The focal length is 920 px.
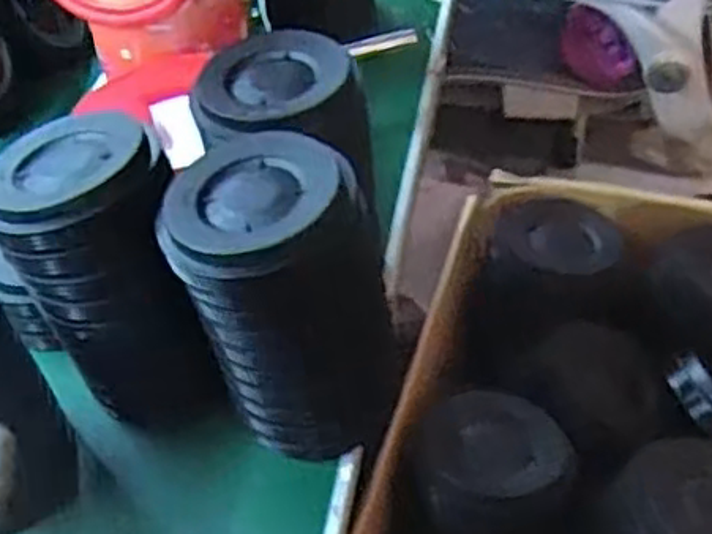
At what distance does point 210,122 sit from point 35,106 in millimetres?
478

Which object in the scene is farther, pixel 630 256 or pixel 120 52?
pixel 120 52

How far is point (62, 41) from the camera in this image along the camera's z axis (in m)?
1.084

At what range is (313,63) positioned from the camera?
0.660m

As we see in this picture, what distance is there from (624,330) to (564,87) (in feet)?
2.323

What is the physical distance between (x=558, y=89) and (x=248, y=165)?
3.087 ft

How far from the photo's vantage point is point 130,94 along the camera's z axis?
0.896m

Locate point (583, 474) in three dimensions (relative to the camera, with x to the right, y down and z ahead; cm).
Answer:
(17.2, 15.7, 69.4)

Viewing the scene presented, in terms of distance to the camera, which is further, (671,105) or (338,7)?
(671,105)

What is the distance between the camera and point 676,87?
1.264 meters

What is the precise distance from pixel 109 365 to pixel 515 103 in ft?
3.021

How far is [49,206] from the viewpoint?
1.920 feet

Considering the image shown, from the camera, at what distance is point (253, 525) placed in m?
0.609

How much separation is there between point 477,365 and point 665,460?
0.623ft

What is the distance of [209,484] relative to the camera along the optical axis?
636 millimetres

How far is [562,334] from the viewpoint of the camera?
2.547 ft

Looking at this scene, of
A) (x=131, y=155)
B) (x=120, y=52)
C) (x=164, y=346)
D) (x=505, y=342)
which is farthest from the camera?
(x=120, y=52)

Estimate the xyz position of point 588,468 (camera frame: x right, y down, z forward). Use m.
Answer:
(0.176, 0.153, 0.697)

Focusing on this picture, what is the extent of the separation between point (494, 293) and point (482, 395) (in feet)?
0.425

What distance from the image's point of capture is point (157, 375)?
0.673 meters

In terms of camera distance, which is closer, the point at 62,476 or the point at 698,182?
the point at 62,476

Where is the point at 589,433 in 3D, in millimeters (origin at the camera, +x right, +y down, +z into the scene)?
(184, 131, 723)

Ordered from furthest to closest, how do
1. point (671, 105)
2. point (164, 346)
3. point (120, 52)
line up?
1. point (671, 105)
2. point (120, 52)
3. point (164, 346)
